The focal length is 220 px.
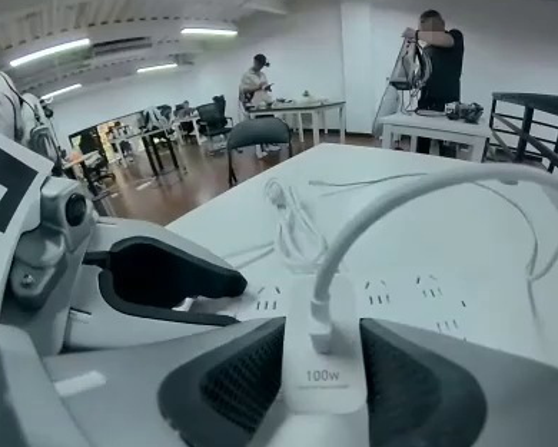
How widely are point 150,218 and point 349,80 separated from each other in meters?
3.641

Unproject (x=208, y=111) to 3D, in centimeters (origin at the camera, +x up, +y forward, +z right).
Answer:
(228.1, 420.1, -152.9)

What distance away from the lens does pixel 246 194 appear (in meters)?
0.404

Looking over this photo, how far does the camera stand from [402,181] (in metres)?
0.355

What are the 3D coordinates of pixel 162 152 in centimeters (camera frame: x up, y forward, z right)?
(169.7, 508.8, -292.4)

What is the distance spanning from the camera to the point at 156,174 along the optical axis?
13.020ft

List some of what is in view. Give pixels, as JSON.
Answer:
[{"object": "power strip", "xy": [422, 298]}, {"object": "white charger", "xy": [322, 377]}]

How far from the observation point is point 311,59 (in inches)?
133.21

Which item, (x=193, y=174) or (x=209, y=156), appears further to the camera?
(x=209, y=156)

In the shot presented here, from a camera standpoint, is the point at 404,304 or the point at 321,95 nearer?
the point at 404,304

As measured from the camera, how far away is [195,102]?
555.7 cm

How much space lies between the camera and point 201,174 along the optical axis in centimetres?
351.6

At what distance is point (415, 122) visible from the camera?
910 millimetres

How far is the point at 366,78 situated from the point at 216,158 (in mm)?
3088

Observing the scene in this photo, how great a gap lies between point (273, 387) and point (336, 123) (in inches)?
170.12

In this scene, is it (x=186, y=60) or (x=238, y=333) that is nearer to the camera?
(x=238, y=333)

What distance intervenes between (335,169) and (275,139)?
3.466ft

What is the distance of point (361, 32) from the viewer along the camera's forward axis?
2.573 metres
